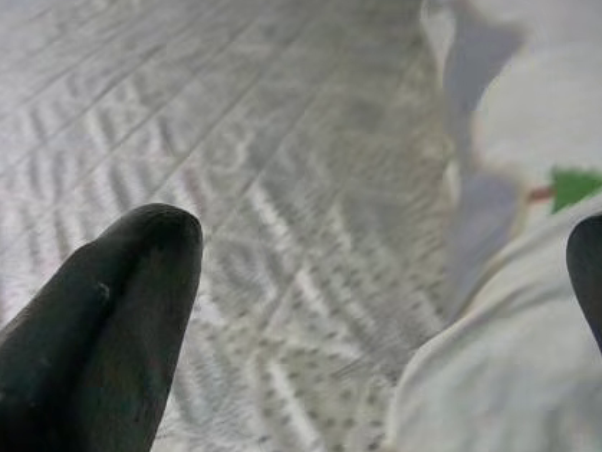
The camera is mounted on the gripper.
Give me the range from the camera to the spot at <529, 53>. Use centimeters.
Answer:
The depth is 49.3 cm.
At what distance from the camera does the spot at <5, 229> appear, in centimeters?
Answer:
Depth: 62.8 cm.
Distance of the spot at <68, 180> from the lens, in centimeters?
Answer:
Estimated at 67.5 cm.
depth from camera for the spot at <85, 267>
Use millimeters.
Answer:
It's roughly 77 mm from the lens.
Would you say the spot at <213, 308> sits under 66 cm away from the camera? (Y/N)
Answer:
Y
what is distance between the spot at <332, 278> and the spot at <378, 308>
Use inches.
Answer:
It comes to 2.1 in.
